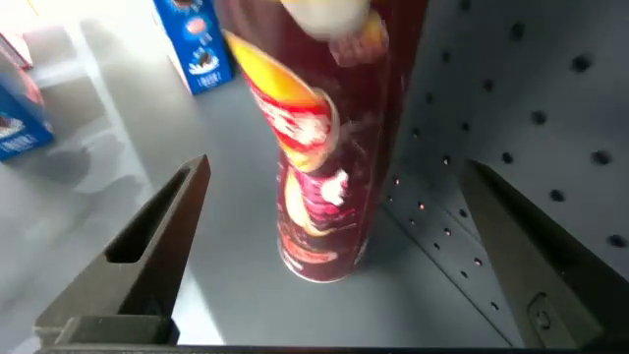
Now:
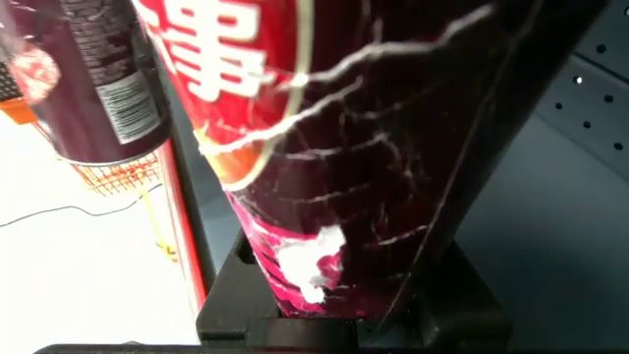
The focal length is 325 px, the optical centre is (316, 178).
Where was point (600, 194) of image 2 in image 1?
[394, 278]
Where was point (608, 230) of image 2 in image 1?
[394, 319]
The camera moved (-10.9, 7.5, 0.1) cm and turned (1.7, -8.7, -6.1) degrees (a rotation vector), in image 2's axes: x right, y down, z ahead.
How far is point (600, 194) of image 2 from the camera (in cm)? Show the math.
Same point in image 1: (394, 278)
Lens distortion: small
With the camera's turn undone = (394, 278) rotated by (-1.7, 8.7, 6.1) degrees = (437, 305)
Shift in x = 437 − 600 = -163 px
Pixels from centre = 437 − 316 = 121 px
Depth = (focal length × move right − pixels from centre × move ahead) ÷ shift = (325 × (-10.9) − 121 × 0.1) ÷ (-163) = (-3542.5 − 12.1) ÷ (-163) = -3554.6 ÷ (-163) = 21.8 cm
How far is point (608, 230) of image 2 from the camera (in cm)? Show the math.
Same point in image 1: (394, 319)
Lens distortion: small
With the camera's turn undone = (394, 319) rotated by (-1.7, 8.7, 6.1) degrees = (433, 348)
Shift in x = 433 − 608 = -175 px
Pixels from centre = 433 − 316 = 117 px
Depth = (focal length × move right − pixels from centre × move ahead) ÷ shift = (325 × (-10.9) − 117 × 0.1) ÷ (-175) = (-3542.5 − 11.7) ÷ (-175) = -3554.2 ÷ (-175) = 20.3 cm
